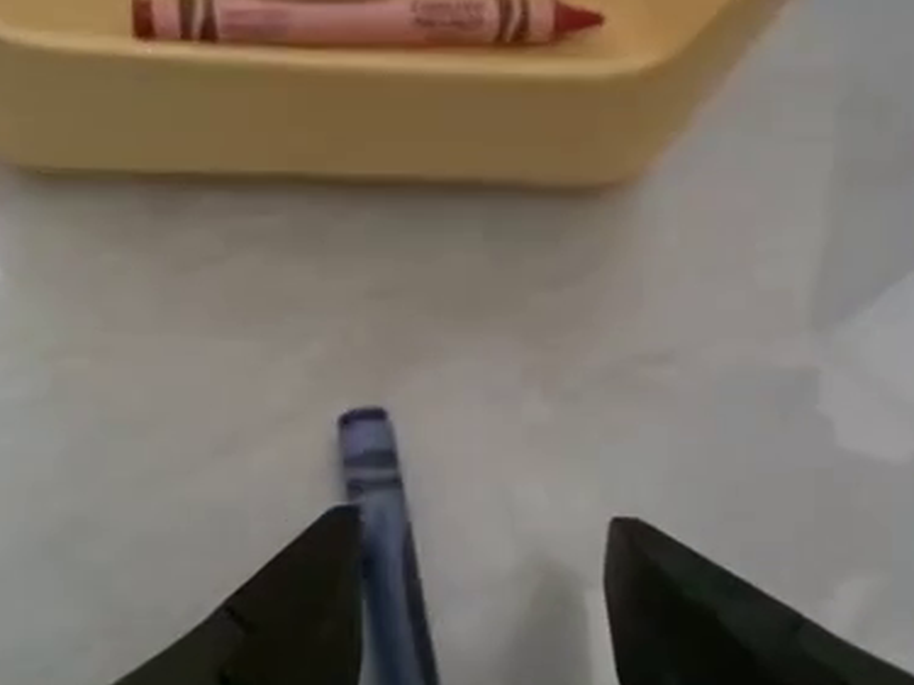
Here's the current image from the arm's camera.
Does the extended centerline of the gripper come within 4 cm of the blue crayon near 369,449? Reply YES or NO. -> YES
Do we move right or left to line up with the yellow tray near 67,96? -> Left, no doubt.
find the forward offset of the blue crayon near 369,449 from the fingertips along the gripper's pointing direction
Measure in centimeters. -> Roughly 2.0 cm.
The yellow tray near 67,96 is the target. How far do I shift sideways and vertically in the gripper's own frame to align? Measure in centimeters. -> It's 6.4 cm to the left and 5.9 cm up.
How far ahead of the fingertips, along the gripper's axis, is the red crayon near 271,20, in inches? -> 2.6 in from the fingertips.
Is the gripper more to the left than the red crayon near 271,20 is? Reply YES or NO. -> NO
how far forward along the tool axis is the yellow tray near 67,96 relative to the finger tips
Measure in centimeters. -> I'd say 3.6 cm.
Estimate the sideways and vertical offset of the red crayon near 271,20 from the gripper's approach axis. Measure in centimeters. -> The alignment correction needed for the red crayon near 271,20 in the gripper frame is 3.6 cm to the left and 7.3 cm up.
